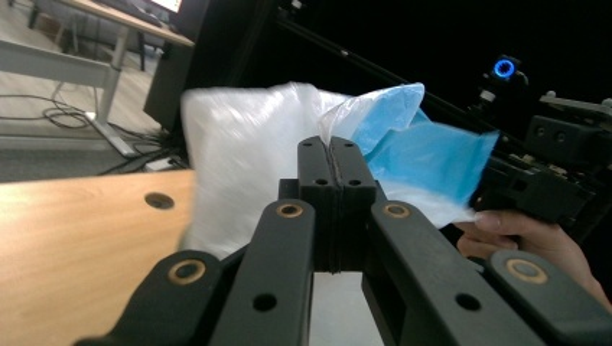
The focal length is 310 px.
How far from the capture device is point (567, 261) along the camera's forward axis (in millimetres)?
231

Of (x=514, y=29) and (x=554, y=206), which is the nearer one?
(x=554, y=206)

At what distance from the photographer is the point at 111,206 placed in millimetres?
467

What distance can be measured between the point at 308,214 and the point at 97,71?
6.871 feet

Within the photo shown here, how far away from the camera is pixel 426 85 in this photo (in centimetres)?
118.4

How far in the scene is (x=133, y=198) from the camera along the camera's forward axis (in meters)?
0.508

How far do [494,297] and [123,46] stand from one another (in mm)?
2100

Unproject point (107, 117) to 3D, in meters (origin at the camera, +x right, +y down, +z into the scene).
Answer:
(-1.208, -0.340, 1.897)

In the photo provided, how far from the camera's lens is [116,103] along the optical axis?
229.2 centimetres

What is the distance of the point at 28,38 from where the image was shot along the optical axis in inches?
98.88

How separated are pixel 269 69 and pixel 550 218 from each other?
4.867ft

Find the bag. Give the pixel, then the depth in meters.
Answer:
(246, 144), 0.148 meters

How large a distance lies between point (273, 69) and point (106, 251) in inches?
51.39

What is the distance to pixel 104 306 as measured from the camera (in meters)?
0.332

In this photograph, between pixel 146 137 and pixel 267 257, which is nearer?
pixel 267 257

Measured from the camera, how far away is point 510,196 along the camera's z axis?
226 mm

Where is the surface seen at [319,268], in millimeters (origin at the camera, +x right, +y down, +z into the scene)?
(4, 28, 92)

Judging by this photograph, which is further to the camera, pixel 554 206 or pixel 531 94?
pixel 531 94
